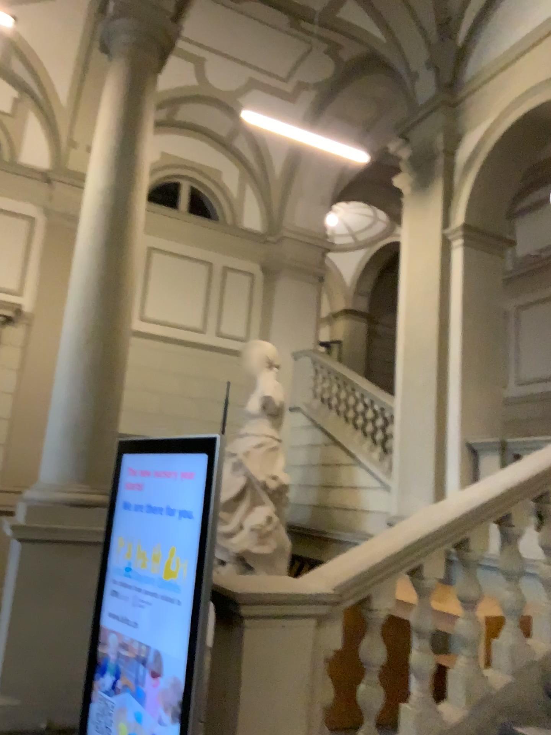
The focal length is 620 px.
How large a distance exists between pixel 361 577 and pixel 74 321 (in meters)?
3.13

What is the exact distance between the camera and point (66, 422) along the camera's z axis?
15.0 feet

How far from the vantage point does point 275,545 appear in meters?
2.66

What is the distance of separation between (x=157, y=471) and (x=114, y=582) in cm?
52

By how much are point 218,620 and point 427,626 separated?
102 cm

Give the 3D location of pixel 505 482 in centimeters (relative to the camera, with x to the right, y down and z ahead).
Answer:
(111, 57, 302)

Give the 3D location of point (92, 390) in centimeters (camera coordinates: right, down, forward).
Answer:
(-143, 19, 477)

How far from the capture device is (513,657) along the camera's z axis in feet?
9.90

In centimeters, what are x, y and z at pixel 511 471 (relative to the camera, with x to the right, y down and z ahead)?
(117, 53, 309)

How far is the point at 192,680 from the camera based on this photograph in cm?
201

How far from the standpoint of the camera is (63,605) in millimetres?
4250

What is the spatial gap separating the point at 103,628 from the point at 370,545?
3.76 feet

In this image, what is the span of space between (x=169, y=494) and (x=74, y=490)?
7.97 feet

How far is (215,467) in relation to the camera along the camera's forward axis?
216 centimetres

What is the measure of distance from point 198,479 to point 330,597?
0.75m

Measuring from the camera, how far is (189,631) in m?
2.06

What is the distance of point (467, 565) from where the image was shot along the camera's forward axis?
289cm

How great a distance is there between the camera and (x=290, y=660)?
2.32m
